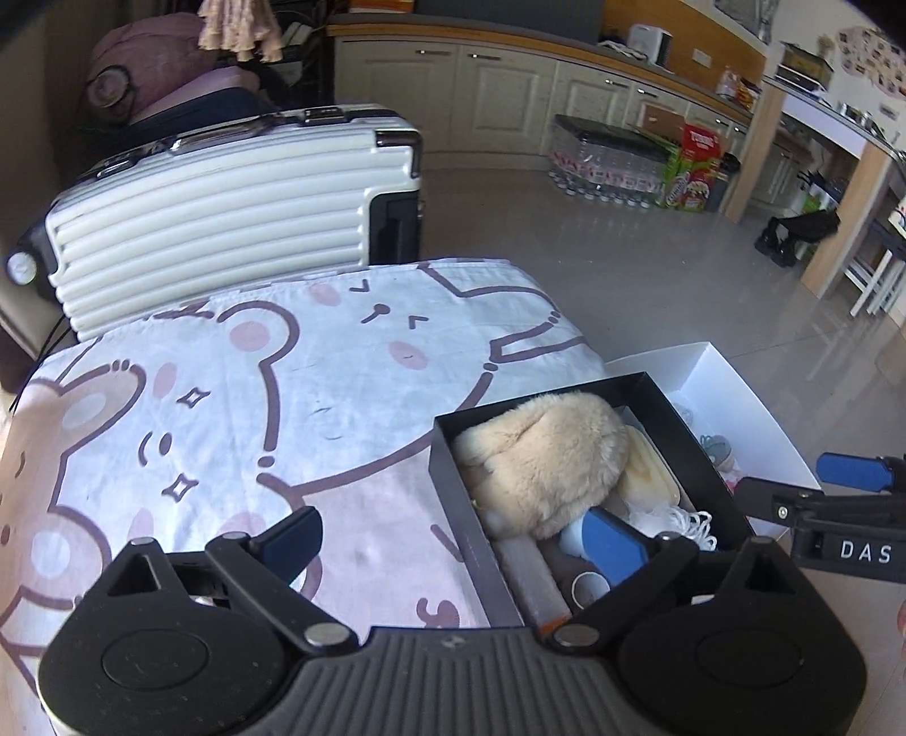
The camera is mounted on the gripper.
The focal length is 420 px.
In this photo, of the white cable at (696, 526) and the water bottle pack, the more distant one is the water bottle pack.
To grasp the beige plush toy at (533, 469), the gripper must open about 4 inches.
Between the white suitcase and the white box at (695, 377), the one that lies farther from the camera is the white box.
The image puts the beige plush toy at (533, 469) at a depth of 11 inches.
